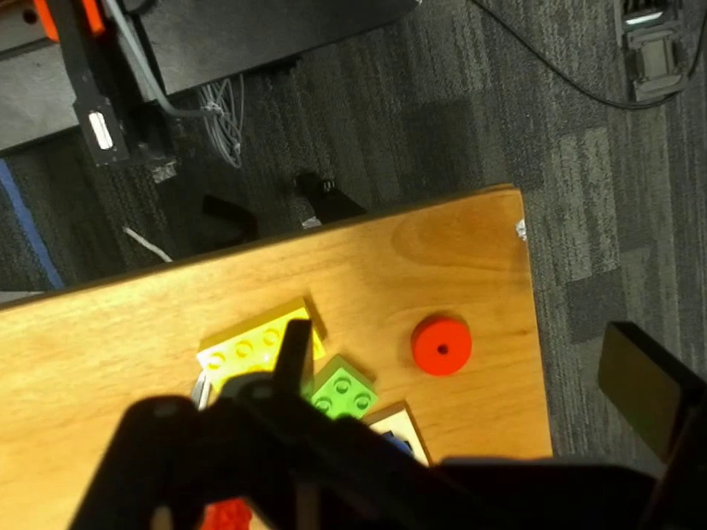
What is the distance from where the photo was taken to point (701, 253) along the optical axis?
1.359 metres

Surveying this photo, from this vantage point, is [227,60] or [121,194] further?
[121,194]

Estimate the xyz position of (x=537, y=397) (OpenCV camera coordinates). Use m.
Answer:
(0.120, 0.087, 0.352)

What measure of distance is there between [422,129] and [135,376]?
986mm

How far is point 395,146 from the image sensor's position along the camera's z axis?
1187mm

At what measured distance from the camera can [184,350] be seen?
309 mm

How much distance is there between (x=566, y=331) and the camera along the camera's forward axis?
1.359 meters

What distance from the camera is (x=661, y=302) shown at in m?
1.381

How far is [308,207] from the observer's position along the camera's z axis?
1201mm

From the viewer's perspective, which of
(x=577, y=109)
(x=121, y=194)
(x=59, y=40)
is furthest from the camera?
(x=577, y=109)

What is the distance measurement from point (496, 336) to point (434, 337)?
1.75 inches

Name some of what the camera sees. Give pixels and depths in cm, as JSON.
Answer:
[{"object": "red-orange disc", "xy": [441, 346], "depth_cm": 32.7}]

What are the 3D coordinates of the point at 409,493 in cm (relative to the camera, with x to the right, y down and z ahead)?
(0.8, 3.4, 7.9)

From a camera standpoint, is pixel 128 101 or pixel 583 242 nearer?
pixel 128 101

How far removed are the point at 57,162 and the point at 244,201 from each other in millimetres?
380

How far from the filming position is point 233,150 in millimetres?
728

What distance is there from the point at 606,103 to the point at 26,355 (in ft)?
4.146

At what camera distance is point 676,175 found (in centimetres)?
129.3
